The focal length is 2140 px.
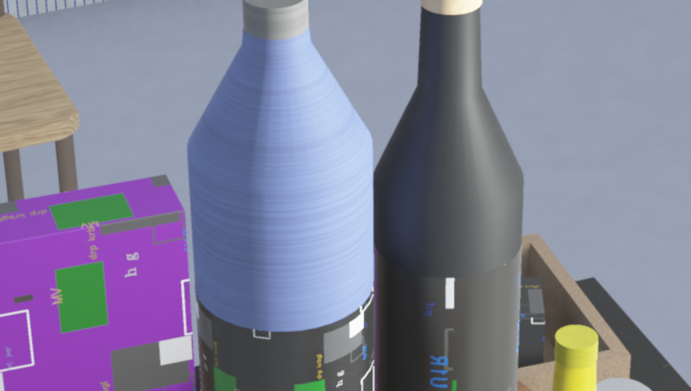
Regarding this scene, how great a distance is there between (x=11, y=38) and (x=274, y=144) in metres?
2.50

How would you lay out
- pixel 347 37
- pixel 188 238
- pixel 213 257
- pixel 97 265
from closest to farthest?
pixel 213 257 → pixel 97 265 → pixel 188 238 → pixel 347 37

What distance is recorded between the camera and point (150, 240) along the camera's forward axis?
1704 millimetres

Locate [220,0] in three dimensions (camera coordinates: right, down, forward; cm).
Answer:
(-26.8, -41.7, 458.7)

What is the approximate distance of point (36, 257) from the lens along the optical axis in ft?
5.50

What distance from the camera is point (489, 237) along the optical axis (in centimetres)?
105.9

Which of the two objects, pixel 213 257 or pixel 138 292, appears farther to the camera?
pixel 138 292

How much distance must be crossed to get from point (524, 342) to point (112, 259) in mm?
357

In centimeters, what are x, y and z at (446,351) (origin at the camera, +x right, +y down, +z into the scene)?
(5.1, 7.9, 108.8)

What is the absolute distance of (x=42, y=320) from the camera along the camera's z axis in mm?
1709

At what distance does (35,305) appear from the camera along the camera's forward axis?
1.70m

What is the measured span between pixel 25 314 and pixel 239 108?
2.493 feet

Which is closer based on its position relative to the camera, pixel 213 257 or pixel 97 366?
pixel 213 257

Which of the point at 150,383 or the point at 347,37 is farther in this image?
the point at 347,37

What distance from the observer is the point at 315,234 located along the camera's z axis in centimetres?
99.4

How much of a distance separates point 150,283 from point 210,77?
8.460 feet

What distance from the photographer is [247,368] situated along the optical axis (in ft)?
3.39

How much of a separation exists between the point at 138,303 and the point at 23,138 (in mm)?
1474

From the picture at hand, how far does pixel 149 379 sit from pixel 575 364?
1.388 ft

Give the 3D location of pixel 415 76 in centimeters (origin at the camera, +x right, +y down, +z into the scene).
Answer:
(13.9, -23.6, 427.4)

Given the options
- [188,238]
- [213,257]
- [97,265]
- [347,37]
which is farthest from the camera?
[347,37]

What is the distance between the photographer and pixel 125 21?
4.50m

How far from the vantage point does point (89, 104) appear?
4192 millimetres
